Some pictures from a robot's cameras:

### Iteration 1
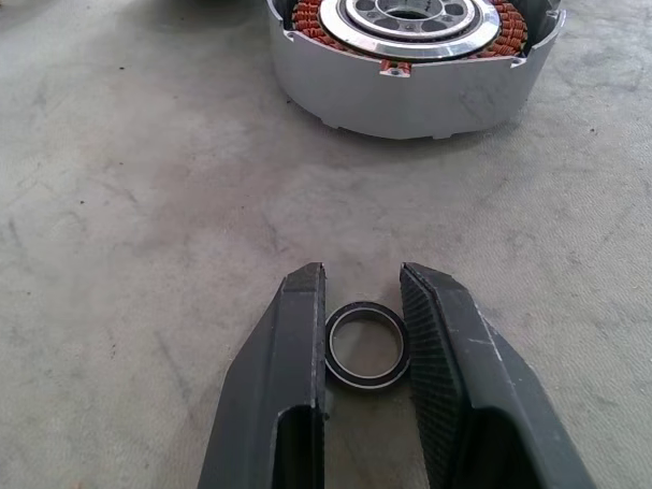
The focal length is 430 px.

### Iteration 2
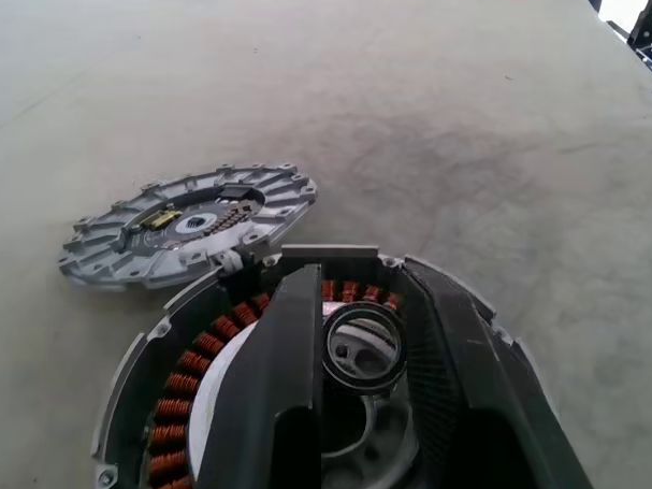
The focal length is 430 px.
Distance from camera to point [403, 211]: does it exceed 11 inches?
nope
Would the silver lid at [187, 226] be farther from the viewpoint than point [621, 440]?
yep
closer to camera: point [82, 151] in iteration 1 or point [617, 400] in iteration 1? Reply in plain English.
I'd say point [617, 400] in iteration 1.
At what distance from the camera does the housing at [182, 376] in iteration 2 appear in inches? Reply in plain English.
The housing at [182, 376] in iteration 2 sits about 4.2 inches away.
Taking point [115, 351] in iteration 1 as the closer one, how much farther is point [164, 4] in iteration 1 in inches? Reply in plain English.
About 3.7 inches further away.
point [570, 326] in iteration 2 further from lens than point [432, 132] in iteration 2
nope
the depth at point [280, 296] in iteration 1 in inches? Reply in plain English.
Approximately 3.3 inches.
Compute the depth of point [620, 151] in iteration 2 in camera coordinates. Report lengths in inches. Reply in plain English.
Looks like 7.9 inches.
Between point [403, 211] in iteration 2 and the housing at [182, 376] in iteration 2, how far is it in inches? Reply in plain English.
4.1 inches or so.
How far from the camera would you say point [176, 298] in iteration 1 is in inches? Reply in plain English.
Maybe 4.1 inches.
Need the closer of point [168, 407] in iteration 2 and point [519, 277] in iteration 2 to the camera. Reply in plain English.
The closer one is point [168, 407] in iteration 2.
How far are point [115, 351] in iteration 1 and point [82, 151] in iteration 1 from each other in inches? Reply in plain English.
About 2.9 inches.
